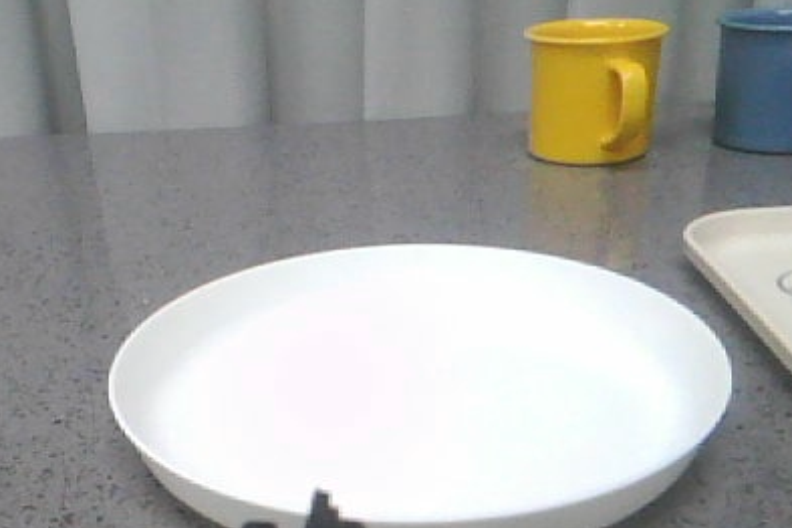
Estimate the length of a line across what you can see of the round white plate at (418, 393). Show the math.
Actual span ≈ 16.8 cm
Edge pixels: (109, 405), (728, 405)
Span in pixels = 728 − 109 = 619 px
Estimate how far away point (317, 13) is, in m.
0.674
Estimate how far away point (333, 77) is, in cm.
69.1
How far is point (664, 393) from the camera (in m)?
0.299
